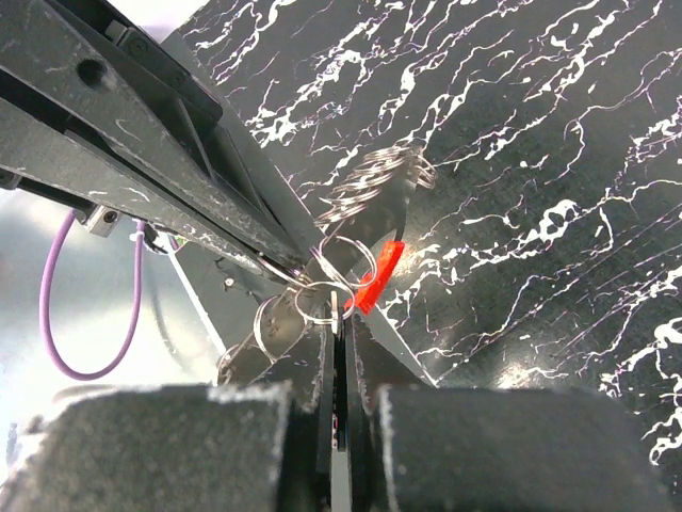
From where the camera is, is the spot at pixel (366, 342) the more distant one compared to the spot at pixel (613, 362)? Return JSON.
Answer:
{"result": false}
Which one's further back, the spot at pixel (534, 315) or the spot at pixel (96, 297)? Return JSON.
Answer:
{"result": "spot at pixel (96, 297)"}
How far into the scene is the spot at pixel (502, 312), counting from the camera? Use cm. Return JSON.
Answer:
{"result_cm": 37.7}
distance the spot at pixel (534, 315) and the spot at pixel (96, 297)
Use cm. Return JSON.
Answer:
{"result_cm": 51.7}
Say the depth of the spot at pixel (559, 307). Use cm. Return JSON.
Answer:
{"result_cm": 36.3}
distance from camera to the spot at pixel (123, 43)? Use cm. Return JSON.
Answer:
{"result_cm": 13.9}
